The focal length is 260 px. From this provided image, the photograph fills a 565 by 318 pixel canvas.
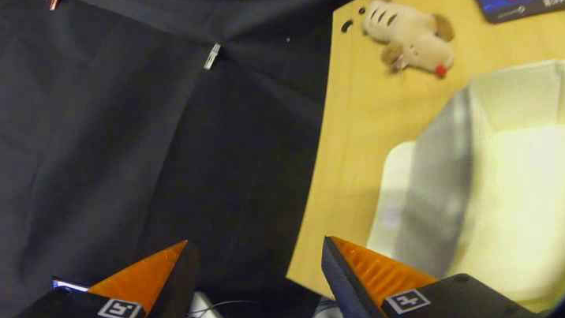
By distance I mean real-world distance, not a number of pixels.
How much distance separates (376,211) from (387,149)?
0.130 m

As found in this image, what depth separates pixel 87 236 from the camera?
59.9cm

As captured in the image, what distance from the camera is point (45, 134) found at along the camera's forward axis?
0.529 meters

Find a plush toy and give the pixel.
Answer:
(409, 43)

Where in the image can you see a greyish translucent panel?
[441,185]

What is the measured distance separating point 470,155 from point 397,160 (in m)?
0.248

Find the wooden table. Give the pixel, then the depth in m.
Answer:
[370,106], 0.518 m

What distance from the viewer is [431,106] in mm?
385

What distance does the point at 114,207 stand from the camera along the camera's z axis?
2.140 ft

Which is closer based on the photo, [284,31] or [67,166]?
[67,166]

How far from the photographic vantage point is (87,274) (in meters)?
0.578

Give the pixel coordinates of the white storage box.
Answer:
[524,192]

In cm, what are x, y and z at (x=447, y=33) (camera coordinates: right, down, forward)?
(30.2, -24.2, 33.7)

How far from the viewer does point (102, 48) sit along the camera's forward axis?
2.012 ft

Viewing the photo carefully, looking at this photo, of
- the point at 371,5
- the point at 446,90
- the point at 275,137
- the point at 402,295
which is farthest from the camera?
the point at 275,137

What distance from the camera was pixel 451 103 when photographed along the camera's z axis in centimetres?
22.1

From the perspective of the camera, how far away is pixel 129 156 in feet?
2.240

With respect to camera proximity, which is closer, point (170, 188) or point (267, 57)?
point (170, 188)

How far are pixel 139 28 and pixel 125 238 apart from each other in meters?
0.800

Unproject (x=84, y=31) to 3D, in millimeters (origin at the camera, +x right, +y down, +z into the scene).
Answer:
(-654, -479, 567)

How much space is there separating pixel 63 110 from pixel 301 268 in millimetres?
824
